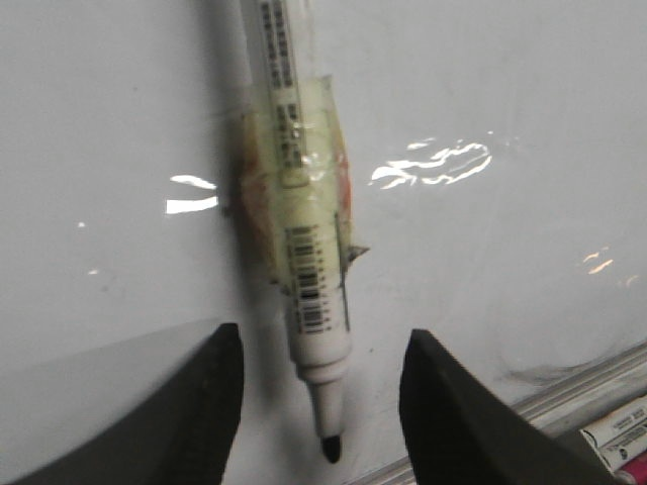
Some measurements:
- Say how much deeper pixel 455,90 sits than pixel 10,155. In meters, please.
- 0.051 m more distance.
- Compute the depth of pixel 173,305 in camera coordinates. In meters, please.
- Roughly 0.131 m from the viewpoint.
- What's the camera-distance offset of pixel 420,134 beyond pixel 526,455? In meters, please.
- Roughly 0.094 m farther from the camera.
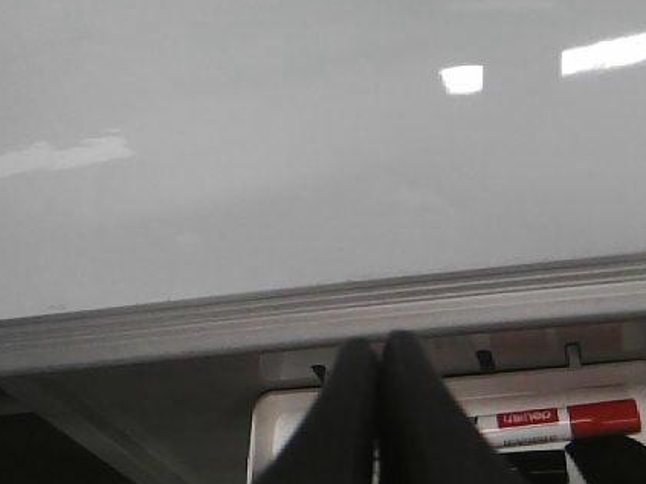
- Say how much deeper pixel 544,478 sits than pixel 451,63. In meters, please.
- 0.099 m more distance.
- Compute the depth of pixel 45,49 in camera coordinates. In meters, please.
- Roughly 0.243 m from the viewpoint.
